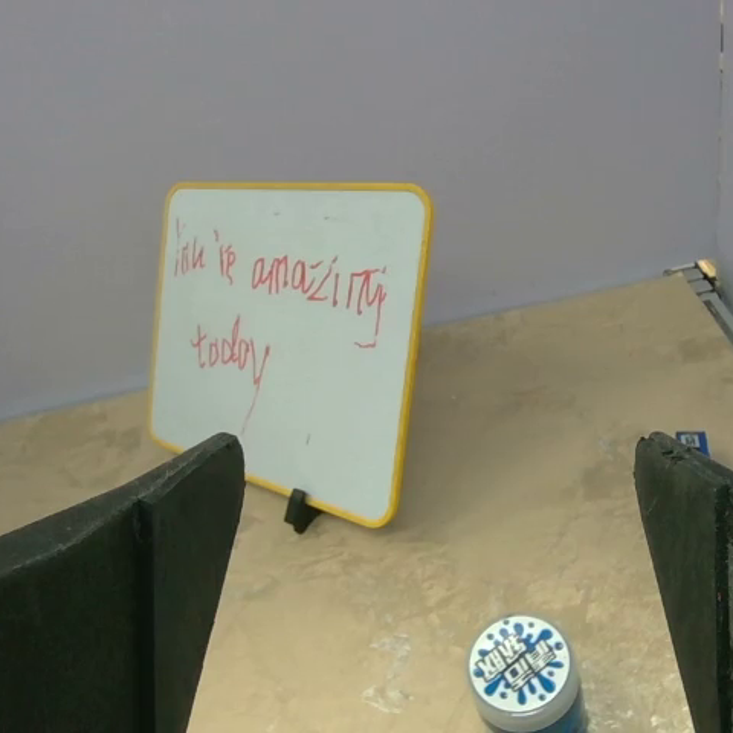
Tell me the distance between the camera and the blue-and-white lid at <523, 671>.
about 37.4 cm
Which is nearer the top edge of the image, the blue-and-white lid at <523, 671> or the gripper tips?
the gripper tips
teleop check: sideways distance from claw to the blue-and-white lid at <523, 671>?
right: 4.5 cm
